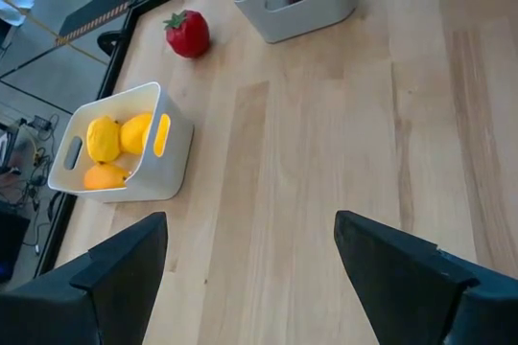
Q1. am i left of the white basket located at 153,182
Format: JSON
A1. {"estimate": false}

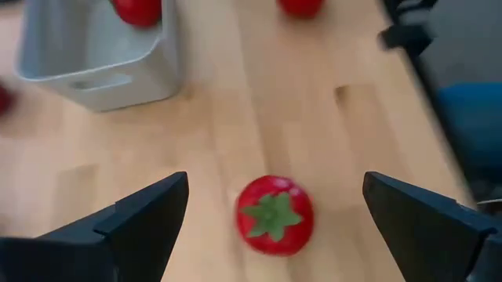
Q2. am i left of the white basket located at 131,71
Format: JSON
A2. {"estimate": false}

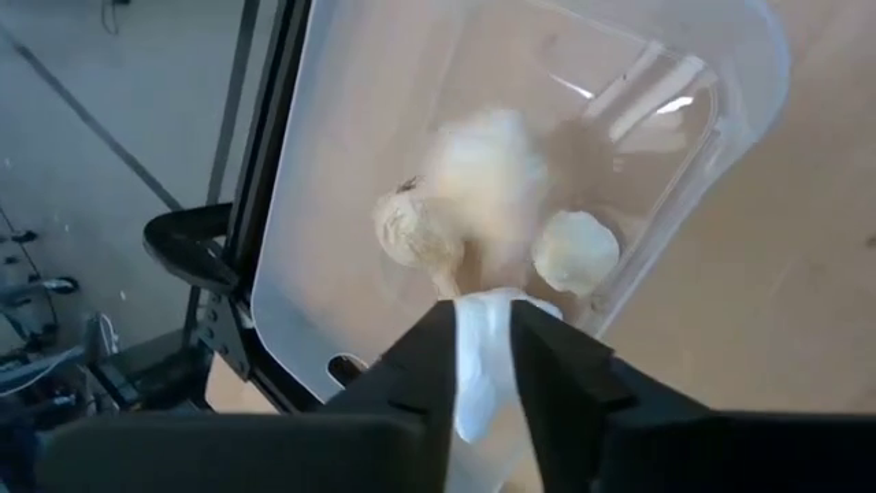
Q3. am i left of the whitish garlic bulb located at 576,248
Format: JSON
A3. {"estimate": true}

